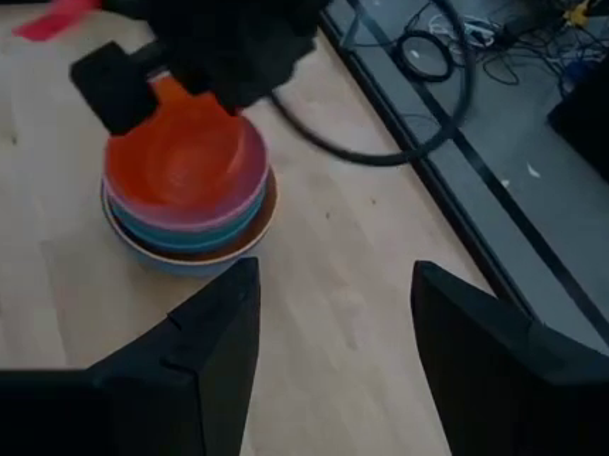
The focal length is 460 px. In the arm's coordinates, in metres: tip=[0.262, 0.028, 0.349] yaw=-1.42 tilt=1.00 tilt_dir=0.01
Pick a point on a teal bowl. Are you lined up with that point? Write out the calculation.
Teal bowl: pixel (180, 264)
Where the gripper would land if lowered vertically: below the image
Error right in the image ≈ -0.046 m
Error up in the image ≈ 0.152 m
Image right, in the arm's axes = (cos(yaw), sin(yaw)) = (cos(-1.42), sin(-1.42)) = (0.150, -0.989)
Image up, in the arm's axes = (-sin(yaw), cos(yaw)) = (0.989, 0.150)
Move = error right × image right + error up × image up = -0.046 × (0.150, -0.989) + 0.152 × (0.989, 0.150) = (0.143, 0.068) m
New position = tip + move = (0.262, 0.028) + (0.143, 0.068) = (0.405, 0.096) m
Distance to move = √(0.143² + 0.068²) = 0.158 m
Lined up (within 0.02 m)? 0.158 ≥ 0.02, so no
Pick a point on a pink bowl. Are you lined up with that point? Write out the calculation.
Pink bowl: pixel (167, 217)
Where the gripper would land if lowered vertically: below the image
Error right in the image ≈ -0.061 m
Error up in the image ≈ 0.172 m
Image right, in the arm's axes = (cos(yaw), sin(yaw)) = (cos(-1.42), sin(-1.42)) = (0.150, -0.989)
Image up, in the arm's axes = (-sin(yaw), cos(yaw)) = (0.989, 0.150)
Move = error right × image right + error up × image up = -0.061 × (0.150, -0.989) + 0.172 × (0.989, 0.150) = (0.161, 0.086) m
New position = tip + move = (0.262, 0.028) + (0.161, 0.086) = (0.423, 0.114) m
Distance to move = √(0.161² + 0.086²) = 0.183 m
Lined up (within 0.02 m)? 0.183 ≥ 0.02, so no
